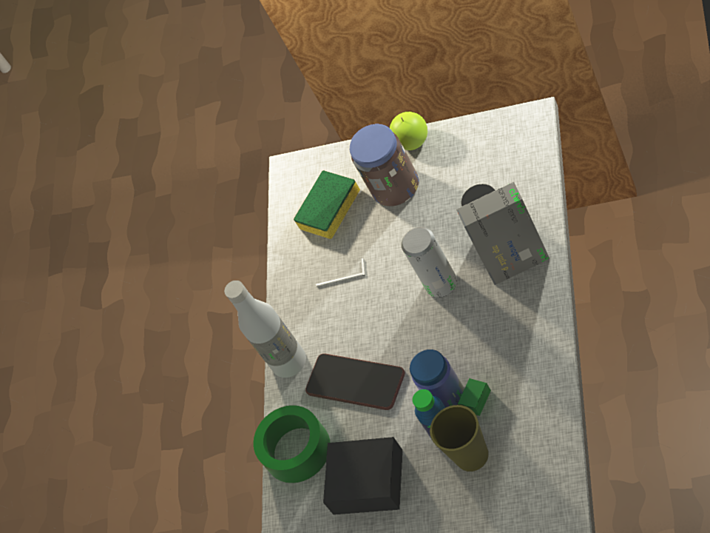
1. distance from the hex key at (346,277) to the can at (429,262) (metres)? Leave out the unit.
0.2
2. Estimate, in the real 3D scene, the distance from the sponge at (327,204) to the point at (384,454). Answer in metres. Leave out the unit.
0.5
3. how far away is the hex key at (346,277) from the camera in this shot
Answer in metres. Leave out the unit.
2.9
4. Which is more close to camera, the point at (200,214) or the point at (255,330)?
point at (255,330)
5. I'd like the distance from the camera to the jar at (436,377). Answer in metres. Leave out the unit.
2.6
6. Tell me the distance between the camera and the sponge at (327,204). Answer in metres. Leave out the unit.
2.9
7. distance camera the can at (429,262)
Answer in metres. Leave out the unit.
2.7
